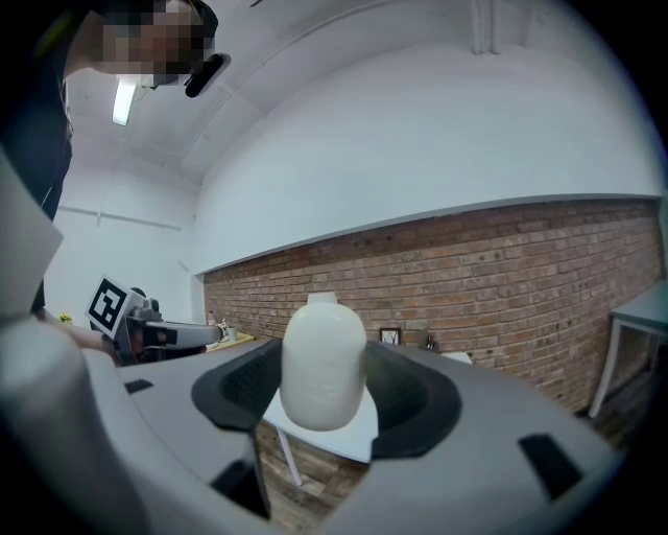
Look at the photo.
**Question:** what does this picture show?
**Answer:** It's a gripper camera view of a smooth, rounded object between the gripper's fingers, in a room with a person standing at the left.

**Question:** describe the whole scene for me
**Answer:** A fisheye wrist view shows a rounded off-white object between two dark gripper fingers, with a white table below it. Behind is a room with a brick lower wall and a white upper wall, plus another table at the right. A person in dark clothing leans in at the upper left, near a device carrying a black and white square marker.

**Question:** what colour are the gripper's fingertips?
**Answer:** They're black.

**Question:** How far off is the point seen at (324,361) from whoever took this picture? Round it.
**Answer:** 3 in

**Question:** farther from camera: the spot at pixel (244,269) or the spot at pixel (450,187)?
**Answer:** the spot at pixel (244,269)

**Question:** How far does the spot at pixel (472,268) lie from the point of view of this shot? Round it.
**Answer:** 24 in

